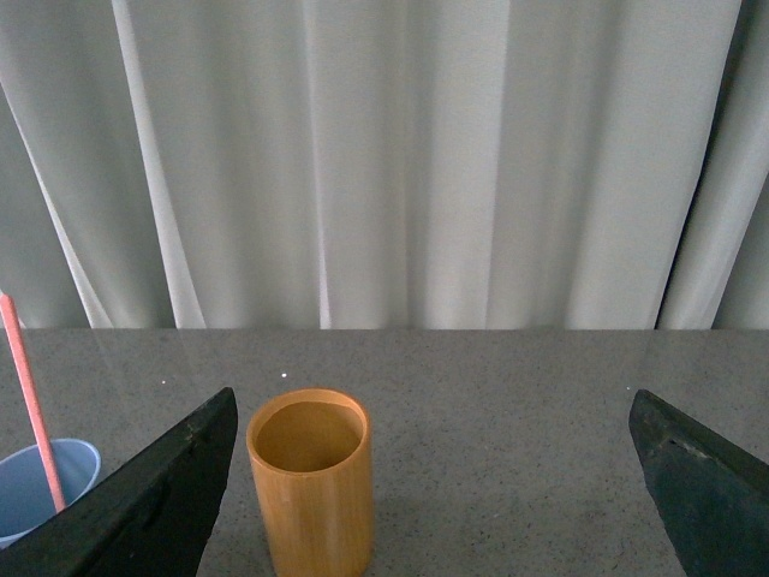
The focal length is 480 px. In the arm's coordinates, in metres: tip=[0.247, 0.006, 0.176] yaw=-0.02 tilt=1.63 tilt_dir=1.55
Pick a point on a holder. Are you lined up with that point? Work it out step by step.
Holder: pixel (310, 497)
Going straight down, the gripper lands: below the image
Offset right in the image ≈ -0.060 m
Offset up in the image ≈ 0.125 m
Image right, in the arm's axes = (cos(yaw), sin(yaw)) = (cos(-0.02), sin(-0.02)) = (1.000, -0.020)
Image up, in the arm's axes = (-sin(yaw), cos(yaw)) = (0.020, 1.000)
Move = offset right × image right + offset up × image up = -0.060 × (1.000, -0.020) + 0.125 × (0.020, 1.000) = (-0.057, 0.126) m
Goal = tip + move = (0.247, 0.006) + (-0.057, 0.126) = (0.190, 0.132) m
Length of the move = √((-0.057)² + 0.126²) = 0.138 m
Lined up (within 0.02 m)? 0.138 ≥ 0.02, so no
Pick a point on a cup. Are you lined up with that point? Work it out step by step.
Cup: pixel (43, 479)
Going straight down, the gripper lands: below the image
Offset right in the image ≈ -0.259 m
Offset up in the image ≈ 0.163 m
Image right, in the arm's axes = (cos(yaw), sin(yaw)) = (cos(-0.02), sin(-0.02)) = (1.000, -0.020)
Image up, in the arm's axes = (-sin(yaw), cos(yaw)) = (0.020, 1.000)
Move = offset right × image right + offset up × image up = -0.259 × (1.000, -0.020) + 0.163 × (0.020, 1.000) = (-0.256, 0.168) m
Goal = tip + move = (0.247, 0.006) + (-0.256, 0.168) = (-0.009, 0.174) m
Length of the move = √((-0.256)² + 0.168²) = 0.306 m
Lined up (within 0.02 m)? 0.306 ≥ 0.02, so no
